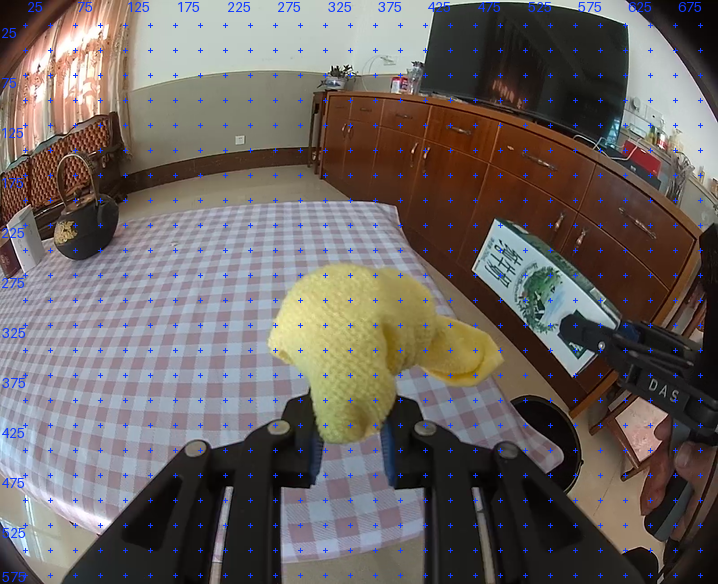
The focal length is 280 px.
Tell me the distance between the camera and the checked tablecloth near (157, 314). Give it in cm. 25.0
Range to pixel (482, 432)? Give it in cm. 19.2
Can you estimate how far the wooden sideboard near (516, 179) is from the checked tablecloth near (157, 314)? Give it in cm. 102.2
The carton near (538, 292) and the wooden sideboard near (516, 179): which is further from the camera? wooden sideboard
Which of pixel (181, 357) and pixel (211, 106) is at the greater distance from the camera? pixel (211, 106)
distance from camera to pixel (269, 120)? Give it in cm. 201.1
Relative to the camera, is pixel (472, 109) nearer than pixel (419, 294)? No.
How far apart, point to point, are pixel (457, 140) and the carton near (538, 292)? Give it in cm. 102.7
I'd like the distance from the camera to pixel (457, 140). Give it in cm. 89.8
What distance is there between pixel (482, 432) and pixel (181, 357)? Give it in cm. 27.4
